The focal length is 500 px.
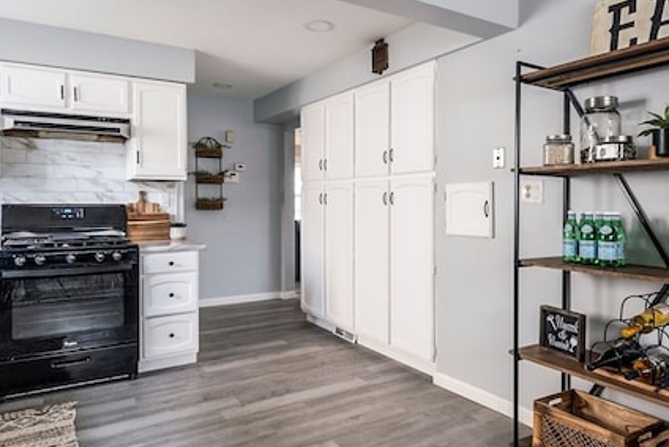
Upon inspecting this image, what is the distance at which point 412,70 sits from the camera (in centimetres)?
350

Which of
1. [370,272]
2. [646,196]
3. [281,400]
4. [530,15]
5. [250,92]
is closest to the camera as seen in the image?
[646,196]

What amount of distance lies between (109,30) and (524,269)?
10.5ft

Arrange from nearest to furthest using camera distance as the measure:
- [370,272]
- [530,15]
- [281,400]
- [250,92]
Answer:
[530,15]
[281,400]
[370,272]
[250,92]

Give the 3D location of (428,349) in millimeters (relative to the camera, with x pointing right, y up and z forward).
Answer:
(642, -859, 3424)

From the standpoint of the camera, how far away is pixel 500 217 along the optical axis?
9.36 feet

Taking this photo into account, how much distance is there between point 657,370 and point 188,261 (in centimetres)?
300

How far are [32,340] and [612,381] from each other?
324 cm

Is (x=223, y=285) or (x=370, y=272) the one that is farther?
(x=223, y=285)

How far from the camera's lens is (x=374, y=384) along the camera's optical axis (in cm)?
336

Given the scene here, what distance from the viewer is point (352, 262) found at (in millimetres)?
4281

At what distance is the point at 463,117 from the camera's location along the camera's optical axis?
3080 mm

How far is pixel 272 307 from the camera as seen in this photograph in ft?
18.9

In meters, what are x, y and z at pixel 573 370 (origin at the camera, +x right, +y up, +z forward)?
(1.01, -0.62, 2.11)

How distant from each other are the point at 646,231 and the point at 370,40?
238 cm

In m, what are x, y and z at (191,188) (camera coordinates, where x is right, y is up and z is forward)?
(-1.59, 0.39, 5.67)

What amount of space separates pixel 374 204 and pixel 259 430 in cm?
191

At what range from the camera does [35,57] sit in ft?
11.5

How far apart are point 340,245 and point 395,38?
1.80m

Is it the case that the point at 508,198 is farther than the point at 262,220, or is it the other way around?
the point at 262,220

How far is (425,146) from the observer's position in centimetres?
341

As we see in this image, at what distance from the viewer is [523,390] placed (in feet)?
8.97

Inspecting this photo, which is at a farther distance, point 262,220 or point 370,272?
point 262,220
